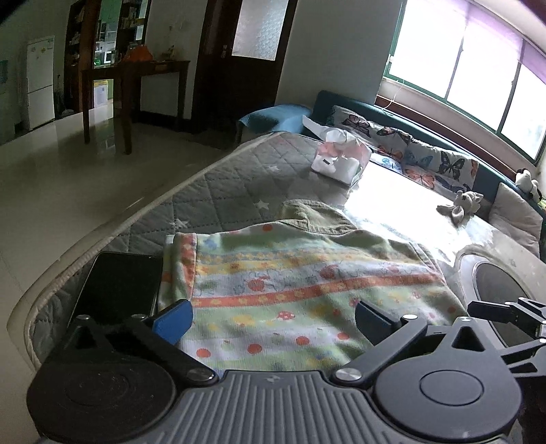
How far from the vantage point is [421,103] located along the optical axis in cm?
181.8

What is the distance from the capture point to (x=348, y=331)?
0.186 meters

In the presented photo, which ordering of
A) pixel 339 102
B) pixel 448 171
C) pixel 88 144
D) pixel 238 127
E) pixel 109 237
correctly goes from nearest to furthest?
pixel 109 237
pixel 238 127
pixel 448 171
pixel 339 102
pixel 88 144

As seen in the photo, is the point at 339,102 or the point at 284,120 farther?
the point at 339,102

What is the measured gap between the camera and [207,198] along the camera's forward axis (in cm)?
32.7

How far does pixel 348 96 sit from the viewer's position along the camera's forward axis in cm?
163.1

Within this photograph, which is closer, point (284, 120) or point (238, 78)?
point (284, 120)

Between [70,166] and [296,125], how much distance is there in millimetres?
1864

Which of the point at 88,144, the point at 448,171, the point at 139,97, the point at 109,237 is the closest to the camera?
the point at 109,237

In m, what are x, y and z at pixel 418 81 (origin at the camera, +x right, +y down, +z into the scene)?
(1.413, -1.570, 1.834)

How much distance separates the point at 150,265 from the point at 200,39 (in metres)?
2.435

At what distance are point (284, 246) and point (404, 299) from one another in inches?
5.09

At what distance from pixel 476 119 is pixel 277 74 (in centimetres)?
201.8

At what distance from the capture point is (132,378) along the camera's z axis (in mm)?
51

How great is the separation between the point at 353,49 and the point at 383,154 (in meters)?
0.862

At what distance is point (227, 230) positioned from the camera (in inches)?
11.25

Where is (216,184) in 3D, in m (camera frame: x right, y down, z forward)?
(-0.084, -0.081, 0.356)

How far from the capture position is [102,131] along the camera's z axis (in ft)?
7.068

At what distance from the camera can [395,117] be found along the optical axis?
1502 mm

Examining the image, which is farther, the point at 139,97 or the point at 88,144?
the point at 139,97

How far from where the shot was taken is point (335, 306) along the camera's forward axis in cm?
20.1

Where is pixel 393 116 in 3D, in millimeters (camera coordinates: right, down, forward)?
(845, -883, 1510)

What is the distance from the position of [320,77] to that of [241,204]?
1795 mm
